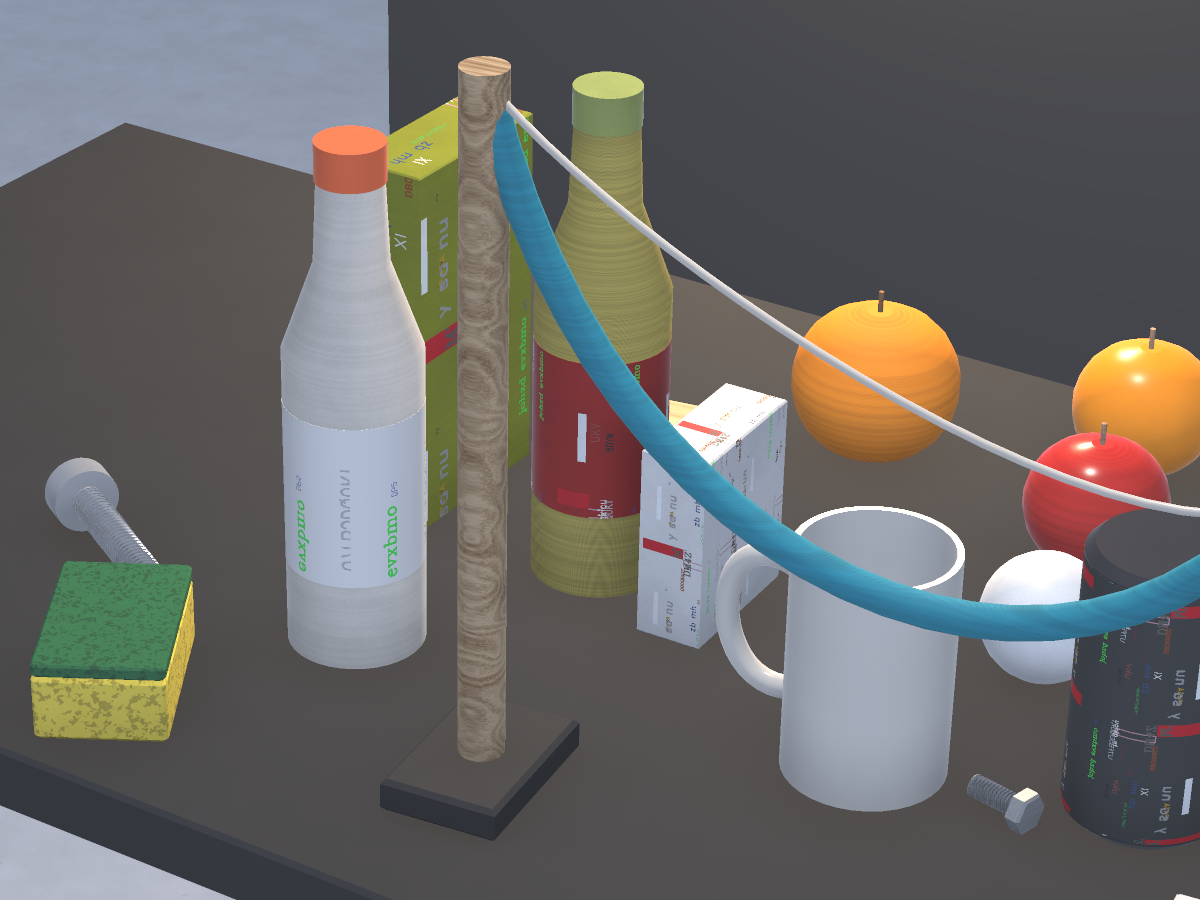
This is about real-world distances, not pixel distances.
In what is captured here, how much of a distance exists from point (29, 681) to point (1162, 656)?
1.561 feet

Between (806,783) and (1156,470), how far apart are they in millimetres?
251

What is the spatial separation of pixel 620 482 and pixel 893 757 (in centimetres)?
19.9

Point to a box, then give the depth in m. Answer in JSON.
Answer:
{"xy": [689, 532], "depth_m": 1.464}

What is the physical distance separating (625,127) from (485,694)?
248 mm

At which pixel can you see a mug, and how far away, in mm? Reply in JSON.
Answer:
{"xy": [858, 663], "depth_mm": 1351}

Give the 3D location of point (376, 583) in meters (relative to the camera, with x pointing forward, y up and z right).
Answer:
(1.451, -0.056, -0.094)

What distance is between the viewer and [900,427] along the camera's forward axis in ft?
5.258

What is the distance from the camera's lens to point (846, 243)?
2.099m

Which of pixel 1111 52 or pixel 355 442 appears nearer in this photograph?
pixel 355 442

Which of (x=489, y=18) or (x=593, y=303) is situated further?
(x=489, y=18)

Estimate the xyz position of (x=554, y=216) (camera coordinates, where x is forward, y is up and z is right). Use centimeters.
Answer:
(221.0, 14.9, -2.9)

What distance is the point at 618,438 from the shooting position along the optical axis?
1489 mm

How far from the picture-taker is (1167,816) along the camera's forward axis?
1351 mm

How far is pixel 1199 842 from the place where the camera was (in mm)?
1368

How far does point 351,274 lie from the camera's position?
139.7cm

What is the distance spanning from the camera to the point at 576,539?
151.3cm

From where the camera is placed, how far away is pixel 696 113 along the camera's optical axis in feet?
6.952

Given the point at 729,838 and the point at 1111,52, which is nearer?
the point at 729,838
